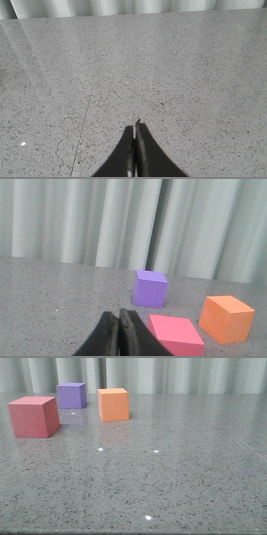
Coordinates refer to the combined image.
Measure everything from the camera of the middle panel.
Query: how wide is the purple cube at pixel (149, 288), more than 1 inch? (yes/no)
Result: Yes.
Query: Say which is nearer to the lens: the purple cube at pixel (149, 288) or the pinkish-red cube at pixel (176, 339).
Result: That's the pinkish-red cube.
